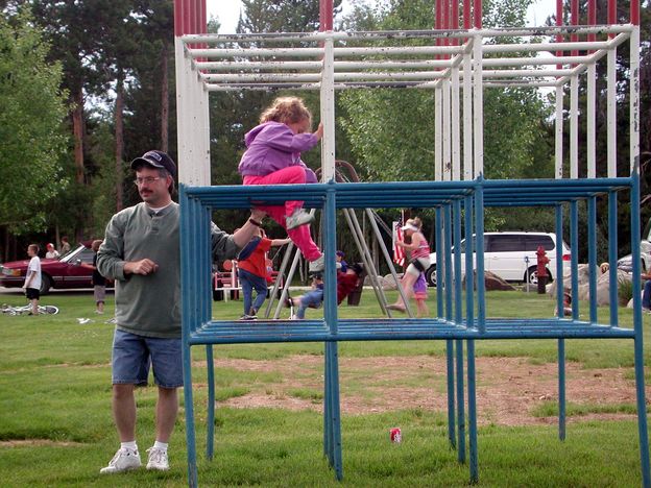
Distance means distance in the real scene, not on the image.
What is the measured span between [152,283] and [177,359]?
18.4 inches

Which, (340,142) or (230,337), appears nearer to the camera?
(230,337)

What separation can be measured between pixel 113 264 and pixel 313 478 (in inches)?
66.6

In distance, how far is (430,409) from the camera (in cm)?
780

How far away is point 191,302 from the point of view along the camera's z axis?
4.74 metres

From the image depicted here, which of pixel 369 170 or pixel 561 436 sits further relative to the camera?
pixel 369 170

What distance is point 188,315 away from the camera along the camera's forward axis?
4653mm

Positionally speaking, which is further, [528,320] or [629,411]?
[629,411]

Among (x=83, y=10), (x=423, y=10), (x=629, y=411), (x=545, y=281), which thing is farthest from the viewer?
(x=83, y=10)

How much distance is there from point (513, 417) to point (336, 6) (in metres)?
46.4

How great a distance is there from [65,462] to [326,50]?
305 cm

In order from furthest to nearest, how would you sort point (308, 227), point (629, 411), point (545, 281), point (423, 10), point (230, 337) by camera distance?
point (423, 10)
point (545, 281)
point (629, 411)
point (308, 227)
point (230, 337)

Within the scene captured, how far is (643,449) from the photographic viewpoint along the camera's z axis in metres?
4.72

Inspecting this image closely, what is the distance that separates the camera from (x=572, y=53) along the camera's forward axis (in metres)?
5.93

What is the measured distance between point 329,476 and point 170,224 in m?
1.73

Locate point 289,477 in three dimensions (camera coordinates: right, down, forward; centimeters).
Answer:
(-21, 134, 532)

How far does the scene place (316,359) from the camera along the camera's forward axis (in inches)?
451

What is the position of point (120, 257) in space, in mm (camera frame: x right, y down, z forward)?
(-1234, 79, 5571)

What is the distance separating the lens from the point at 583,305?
20.5m

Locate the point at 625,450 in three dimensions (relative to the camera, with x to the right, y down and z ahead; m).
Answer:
(1.90, 1.31, 5.85)

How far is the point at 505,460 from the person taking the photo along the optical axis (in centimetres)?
560

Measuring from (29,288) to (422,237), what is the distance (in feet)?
31.8

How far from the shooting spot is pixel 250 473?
5.39 metres
